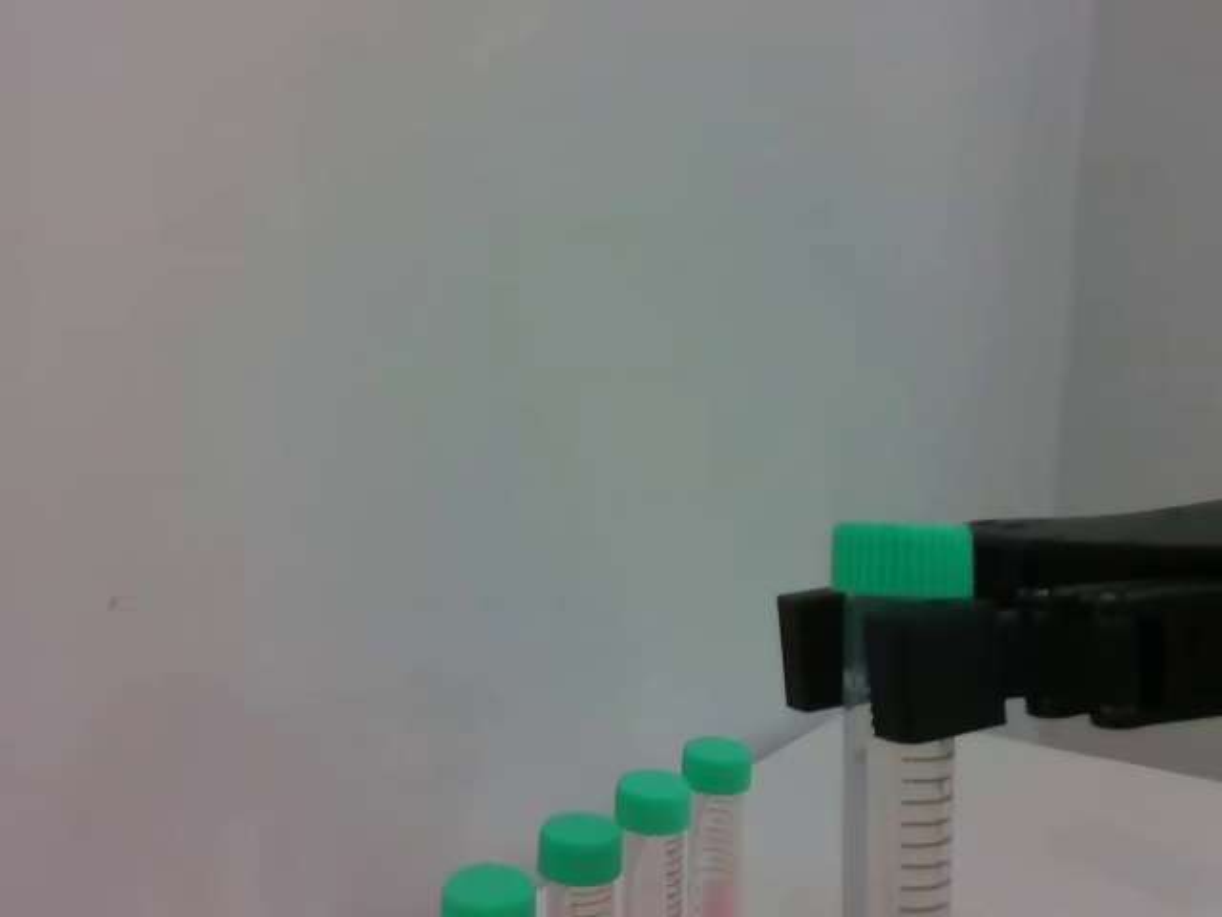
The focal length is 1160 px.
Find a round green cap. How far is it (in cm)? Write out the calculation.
Position in the image: (579, 841)
Edges: (539, 850), (621, 850)
Apparent span = 621 - 539 = 82 px
Actual span ≈ 2.3 cm
Depth = focal length * actual span / apparent span = 1160 * 2.3 / 82 = 32.5 cm
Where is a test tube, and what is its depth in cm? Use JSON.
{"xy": [715, 763], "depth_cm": 37.6}
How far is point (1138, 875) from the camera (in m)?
0.65
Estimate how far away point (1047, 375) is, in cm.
106.7
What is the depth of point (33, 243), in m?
0.36
